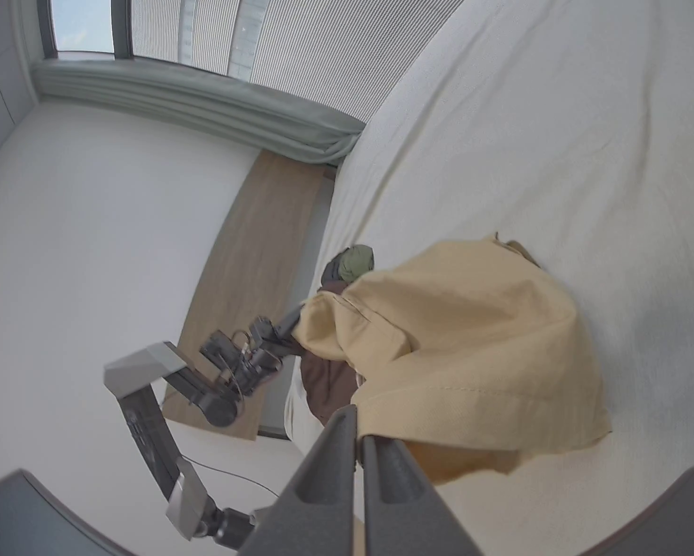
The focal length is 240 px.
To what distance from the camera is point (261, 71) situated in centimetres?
99.1

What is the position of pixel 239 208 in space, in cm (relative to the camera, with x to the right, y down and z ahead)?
(-53.1, -34.0, 112.6)

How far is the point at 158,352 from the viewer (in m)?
0.354

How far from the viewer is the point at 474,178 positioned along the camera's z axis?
31.5 centimetres

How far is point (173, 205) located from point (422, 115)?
1.173 metres

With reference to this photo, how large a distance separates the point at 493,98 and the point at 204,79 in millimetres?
1356

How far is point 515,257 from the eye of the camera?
0.180m

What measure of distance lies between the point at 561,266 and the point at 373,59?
1253 millimetres

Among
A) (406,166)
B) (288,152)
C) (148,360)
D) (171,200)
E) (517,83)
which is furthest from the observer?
(288,152)

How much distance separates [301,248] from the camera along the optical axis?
117.0 cm

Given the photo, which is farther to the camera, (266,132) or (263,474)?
(266,132)

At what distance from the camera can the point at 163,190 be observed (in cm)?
104.7

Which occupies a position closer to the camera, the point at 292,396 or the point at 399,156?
the point at 399,156

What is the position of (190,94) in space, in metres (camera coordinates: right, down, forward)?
(-0.838, -0.965, 0.975)

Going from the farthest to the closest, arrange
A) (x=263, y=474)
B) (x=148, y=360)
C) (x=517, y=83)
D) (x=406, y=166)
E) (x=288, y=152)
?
(x=288, y=152)
(x=263, y=474)
(x=406, y=166)
(x=148, y=360)
(x=517, y=83)

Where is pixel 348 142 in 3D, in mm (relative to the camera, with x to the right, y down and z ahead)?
(3, -733, 1223)

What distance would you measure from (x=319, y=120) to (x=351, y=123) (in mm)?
174

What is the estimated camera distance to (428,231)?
1.292 ft

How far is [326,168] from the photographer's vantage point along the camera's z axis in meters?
1.396

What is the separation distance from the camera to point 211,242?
106.2 centimetres

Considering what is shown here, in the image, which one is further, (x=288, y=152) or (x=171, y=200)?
(x=288, y=152)

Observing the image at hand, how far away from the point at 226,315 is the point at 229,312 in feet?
0.061

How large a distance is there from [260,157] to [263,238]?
1.712 feet
